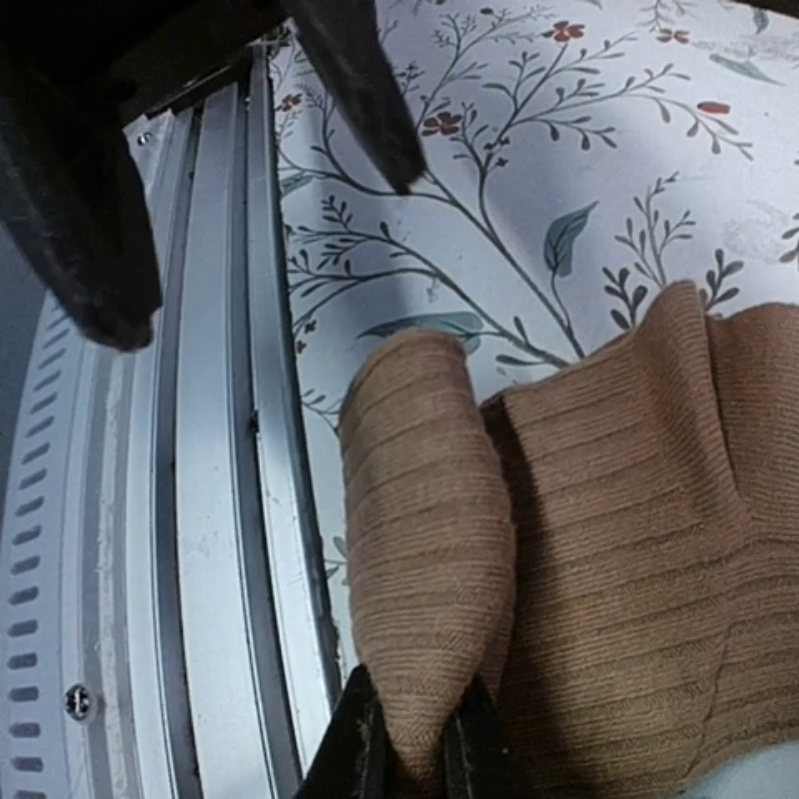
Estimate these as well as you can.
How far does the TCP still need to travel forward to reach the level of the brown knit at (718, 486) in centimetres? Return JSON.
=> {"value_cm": 0.9}
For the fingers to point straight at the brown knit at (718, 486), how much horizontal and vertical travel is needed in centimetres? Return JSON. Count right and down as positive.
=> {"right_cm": 5.1, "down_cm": -3.7}
